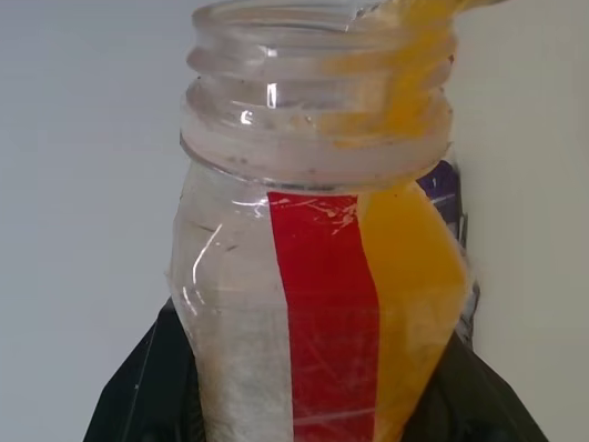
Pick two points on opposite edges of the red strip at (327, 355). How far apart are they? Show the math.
True size ≈ 1.2 cm
Endpoints: (290, 358), (378, 352)
Size in the image = √((378 - 290)² + (358 - 352)²) = 88 px
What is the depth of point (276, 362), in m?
0.063
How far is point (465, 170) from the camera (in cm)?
49.0
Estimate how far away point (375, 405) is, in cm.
6.4
